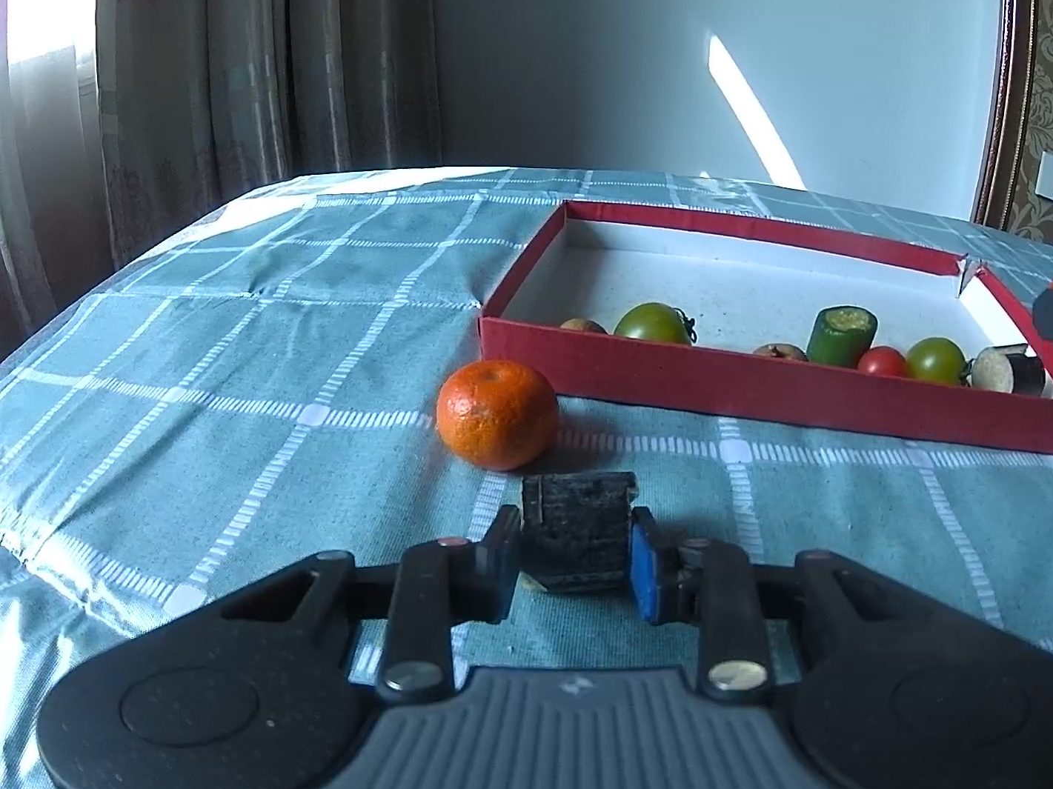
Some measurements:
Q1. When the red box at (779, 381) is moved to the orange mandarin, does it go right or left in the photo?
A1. left

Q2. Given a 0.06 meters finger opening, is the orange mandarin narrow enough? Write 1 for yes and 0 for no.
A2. 1

